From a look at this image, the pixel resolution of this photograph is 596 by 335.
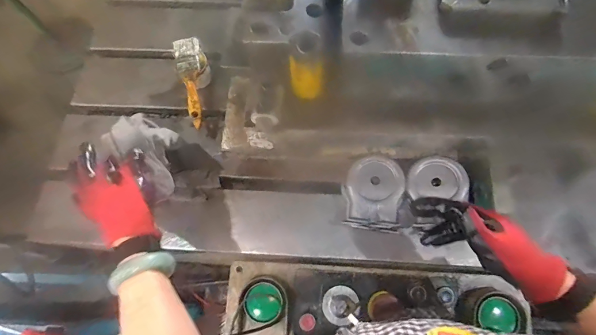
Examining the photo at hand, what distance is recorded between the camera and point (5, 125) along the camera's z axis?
2058mm

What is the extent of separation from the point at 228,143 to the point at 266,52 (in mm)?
193

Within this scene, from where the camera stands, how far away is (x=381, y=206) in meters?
0.54

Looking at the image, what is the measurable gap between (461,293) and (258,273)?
370 mm

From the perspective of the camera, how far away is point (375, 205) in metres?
0.54

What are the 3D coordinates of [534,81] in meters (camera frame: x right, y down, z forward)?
(0.299, -0.109, 0.419)

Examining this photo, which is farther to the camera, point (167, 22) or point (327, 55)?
point (167, 22)

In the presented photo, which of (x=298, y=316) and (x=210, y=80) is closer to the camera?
(x=298, y=316)

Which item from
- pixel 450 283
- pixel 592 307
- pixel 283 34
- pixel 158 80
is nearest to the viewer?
pixel 592 307

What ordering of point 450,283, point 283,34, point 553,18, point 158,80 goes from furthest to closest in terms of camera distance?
point 158,80 > point 450,283 > point 283,34 > point 553,18

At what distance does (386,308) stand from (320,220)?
0.638ft

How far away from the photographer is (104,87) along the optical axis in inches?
27.35

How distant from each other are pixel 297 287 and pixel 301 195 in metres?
0.17

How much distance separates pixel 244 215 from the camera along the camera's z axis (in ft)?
2.00

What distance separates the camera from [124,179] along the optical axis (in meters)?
0.43

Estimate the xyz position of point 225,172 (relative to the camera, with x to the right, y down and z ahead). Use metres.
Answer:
(-0.138, 0.010, 0.635)

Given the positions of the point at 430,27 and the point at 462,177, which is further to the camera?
the point at 462,177

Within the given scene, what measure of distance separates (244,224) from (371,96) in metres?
0.32

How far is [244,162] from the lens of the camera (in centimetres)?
63.0

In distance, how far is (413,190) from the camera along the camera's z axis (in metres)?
0.56

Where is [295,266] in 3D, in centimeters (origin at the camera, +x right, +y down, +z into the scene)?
(-0.4, 18.7, 62.3)

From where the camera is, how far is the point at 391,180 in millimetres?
561

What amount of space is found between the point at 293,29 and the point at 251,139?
0.17 m
